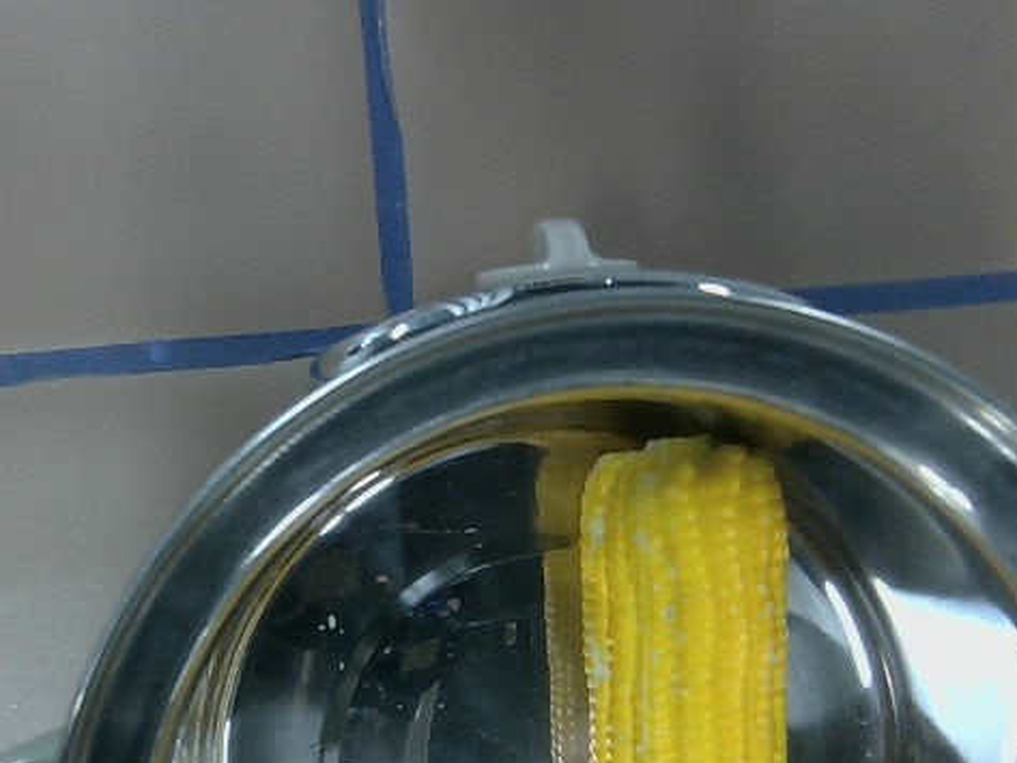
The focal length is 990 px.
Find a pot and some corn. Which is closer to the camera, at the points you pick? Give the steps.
Pot: at (308, 729), depth ~ 29.5 cm
Corn: at (682, 516), depth ~ 25.3 cm
Compare the depths: 25.3 < 29.5
Closer: corn
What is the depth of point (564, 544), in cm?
29.5
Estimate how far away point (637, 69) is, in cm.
33.5
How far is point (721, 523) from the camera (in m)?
0.251
